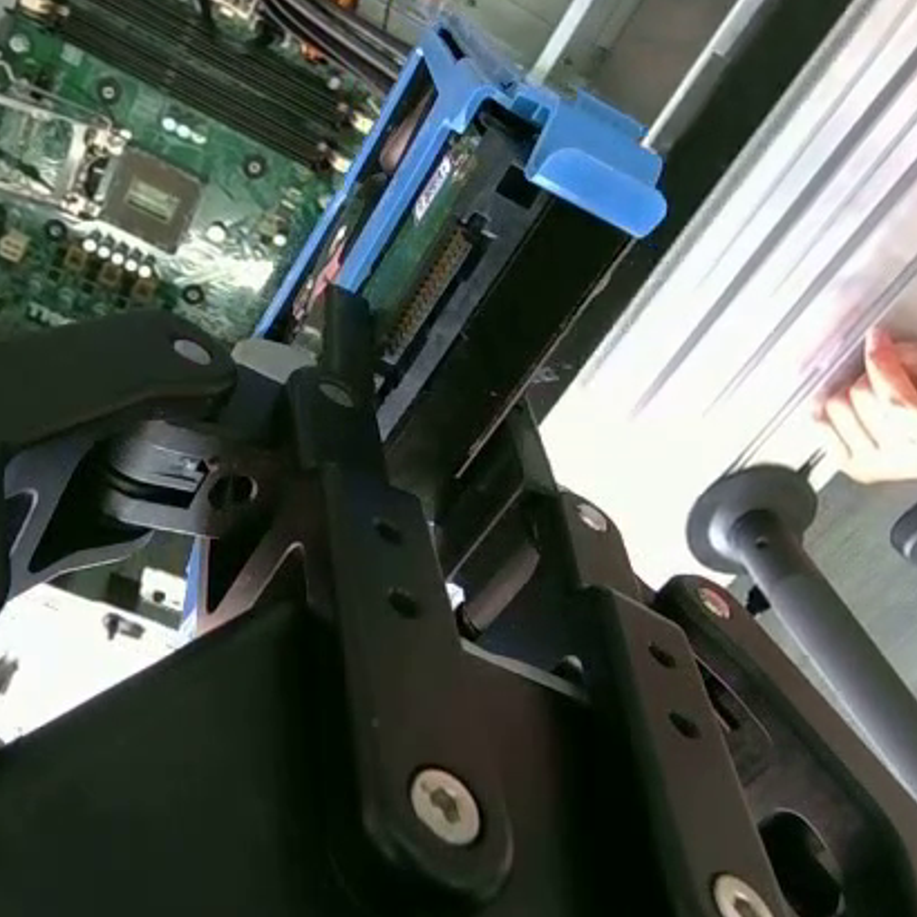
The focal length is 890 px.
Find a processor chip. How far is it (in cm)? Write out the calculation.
Location: (153, 195)
Endpoints: (110, 179), (192, 220)
Apparent size = sqrt((192 - 110)^2 + (220 - 179)^2) = 92 px
True size ≈ 4.3 cm
Depth = focal length * true size / apparent size = 890 * 4.3 / 92 = 41.6 cm
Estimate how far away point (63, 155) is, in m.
0.420
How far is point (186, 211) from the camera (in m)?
0.436
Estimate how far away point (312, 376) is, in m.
0.118
